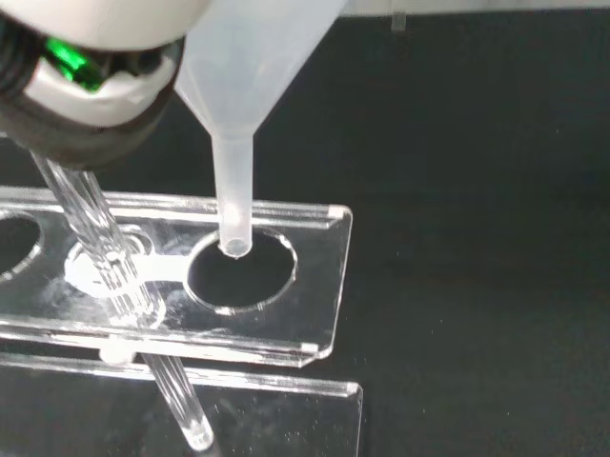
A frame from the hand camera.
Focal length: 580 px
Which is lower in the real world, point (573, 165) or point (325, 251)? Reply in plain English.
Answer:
Point (573, 165) is lower.
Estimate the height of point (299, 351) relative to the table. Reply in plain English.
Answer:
Its height is 17.8 centimetres.
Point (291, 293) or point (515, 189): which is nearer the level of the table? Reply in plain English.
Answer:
It's point (515, 189).
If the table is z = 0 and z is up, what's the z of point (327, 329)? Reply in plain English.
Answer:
It's 18.0 centimetres up.
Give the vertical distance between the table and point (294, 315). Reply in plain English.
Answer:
It's 18.0 centimetres up.
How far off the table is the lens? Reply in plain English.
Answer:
The camera is at 36.3 centimetres.
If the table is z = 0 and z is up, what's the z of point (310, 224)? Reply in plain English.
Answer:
It's 18.3 centimetres up.
